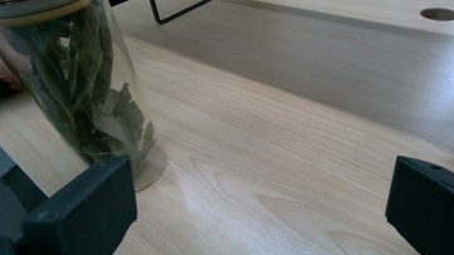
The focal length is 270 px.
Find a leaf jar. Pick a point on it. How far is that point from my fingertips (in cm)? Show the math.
Where the fingertips would meet: pixel (257, 166), depth ≈ 11.2 cm
Leaf jar: pixel (55, 39), depth ≈ 13.7 cm
Forward = object depth - fingertip depth = 13.7 - 11.2 = 2.5 cm
Right of the fingertips ≈ -10.0 cm
Down from the fingertips ≈ -6.3 cm
Total distance = sqrt(forward^2 + right^2 + down^2) = sqrt(2.5^2 + (-10.0)^2 + (-6.3)^2) = 12.1 cm
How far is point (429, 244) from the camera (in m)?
0.07
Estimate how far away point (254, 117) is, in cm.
27.5
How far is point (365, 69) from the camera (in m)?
0.32
